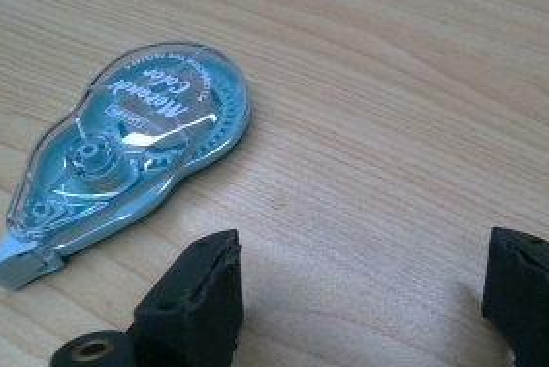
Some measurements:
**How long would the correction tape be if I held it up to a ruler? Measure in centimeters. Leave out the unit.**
8.0

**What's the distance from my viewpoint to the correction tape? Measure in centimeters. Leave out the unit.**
12.5

